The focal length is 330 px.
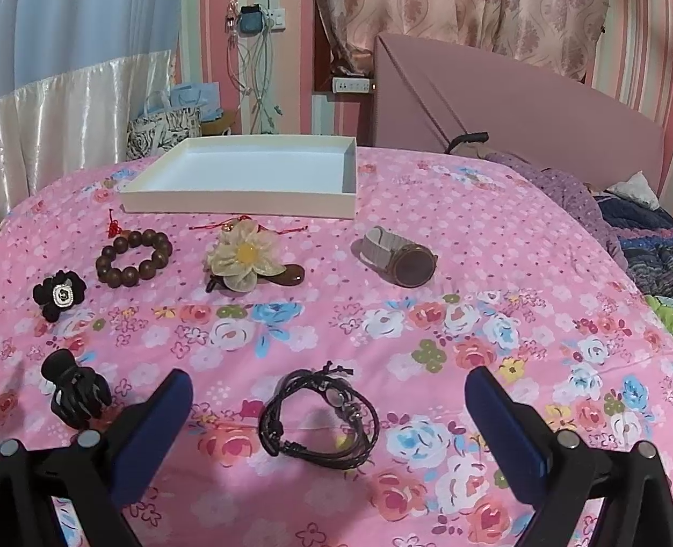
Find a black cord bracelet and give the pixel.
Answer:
(318, 417)

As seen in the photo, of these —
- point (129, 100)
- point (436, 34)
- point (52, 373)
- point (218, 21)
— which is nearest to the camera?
point (52, 373)

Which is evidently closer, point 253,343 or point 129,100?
point 253,343

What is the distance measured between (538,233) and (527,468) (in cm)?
42.0

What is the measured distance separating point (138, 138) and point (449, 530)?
1065 millimetres

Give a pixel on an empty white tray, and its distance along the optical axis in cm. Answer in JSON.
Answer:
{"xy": [240, 202], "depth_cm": 38.8}

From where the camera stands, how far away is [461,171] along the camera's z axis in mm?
543

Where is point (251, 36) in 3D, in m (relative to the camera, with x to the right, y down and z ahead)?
(-0.317, -0.904, 0.994)

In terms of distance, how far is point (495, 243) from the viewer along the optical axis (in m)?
0.368

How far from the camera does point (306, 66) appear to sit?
1099mm

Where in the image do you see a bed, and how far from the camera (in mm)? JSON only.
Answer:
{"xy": [514, 264], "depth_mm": 340}

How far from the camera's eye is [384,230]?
34.6 cm

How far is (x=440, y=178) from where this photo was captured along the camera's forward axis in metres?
0.493

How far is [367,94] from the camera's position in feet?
3.887

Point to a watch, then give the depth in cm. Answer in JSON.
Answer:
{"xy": [402, 258], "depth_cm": 29.7}

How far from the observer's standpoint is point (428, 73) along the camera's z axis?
1055 mm

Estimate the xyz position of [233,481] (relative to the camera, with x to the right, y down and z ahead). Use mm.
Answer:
(-59, 121, 159)

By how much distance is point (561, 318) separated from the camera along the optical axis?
0.273 m

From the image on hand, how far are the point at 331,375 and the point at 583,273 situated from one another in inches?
13.12

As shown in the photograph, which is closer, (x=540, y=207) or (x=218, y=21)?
(x=540, y=207)

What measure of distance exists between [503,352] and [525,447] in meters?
0.200
